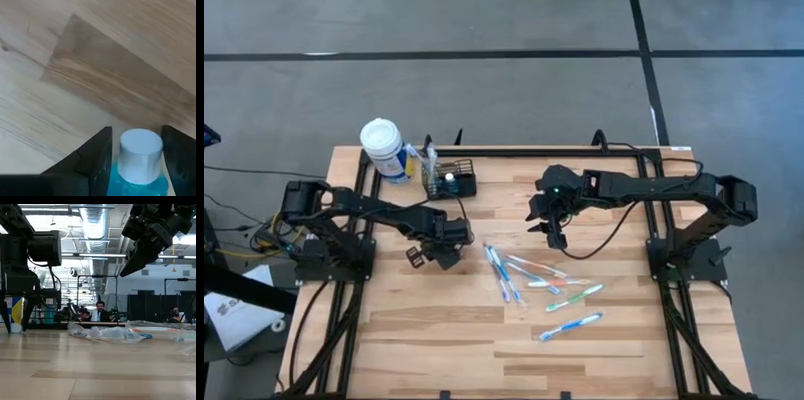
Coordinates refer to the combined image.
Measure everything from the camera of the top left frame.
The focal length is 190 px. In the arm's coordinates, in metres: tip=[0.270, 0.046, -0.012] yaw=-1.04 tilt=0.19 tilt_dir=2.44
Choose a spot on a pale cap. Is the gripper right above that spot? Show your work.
Pale cap: pixel (139, 158)
Where the gripper would land: (139, 131)
Gap right in the image ≈ 0.002 m
Gap up in the image ≈ -0.005 m
Image right, in the arm's axes = (cos(yaw), sin(yaw)) = (cos(-1.04), sin(-1.04)) = (0.506, -0.862)
Image up, in the arm's axes = (-sin(yaw), cos(yaw)) = (0.862, 0.506)
Move = gap right · image right + gap up · image up = 0.002 · (0.506, -0.862) + (-0.005) · (0.862, 0.506) = (-0.003, -0.004) m
Target = tip + move = (0.270, 0.046) + (-0.003, -0.004) = (0.267, 0.042) m
Length of the move = √((-0.003)² + (-0.004)²) = 0.005 m
Lined up (within 0.02 m)? 0.005 < 0.02, so yes
